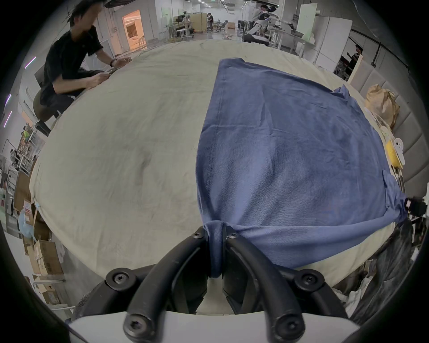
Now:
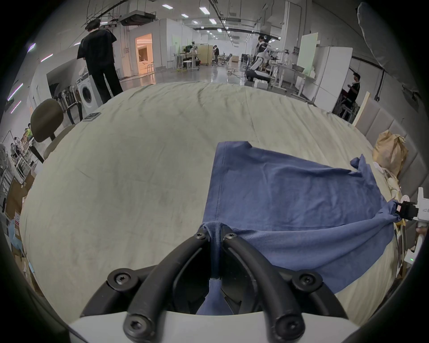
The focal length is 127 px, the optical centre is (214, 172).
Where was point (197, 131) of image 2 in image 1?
[204, 59]
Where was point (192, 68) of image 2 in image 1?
[186, 36]
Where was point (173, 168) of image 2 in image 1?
[190, 71]
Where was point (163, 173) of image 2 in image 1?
[184, 73]
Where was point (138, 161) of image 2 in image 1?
[164, 73]
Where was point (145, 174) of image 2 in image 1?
[171, 76]
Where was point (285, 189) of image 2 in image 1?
[267, 75]
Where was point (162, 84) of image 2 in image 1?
[162, 46]
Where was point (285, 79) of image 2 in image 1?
[284, 44]
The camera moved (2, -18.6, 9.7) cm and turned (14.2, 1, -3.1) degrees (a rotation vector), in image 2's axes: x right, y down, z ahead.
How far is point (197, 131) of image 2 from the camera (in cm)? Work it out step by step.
Match in image 1: (204, 59)
Lens distortion: too large to triangulate
Depth ≈ 29.4 cm
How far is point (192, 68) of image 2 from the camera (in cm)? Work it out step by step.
Match in image 1: (186, 36)
Lens distortion: too large to triangulate
Depth ≈ 395.4 cm
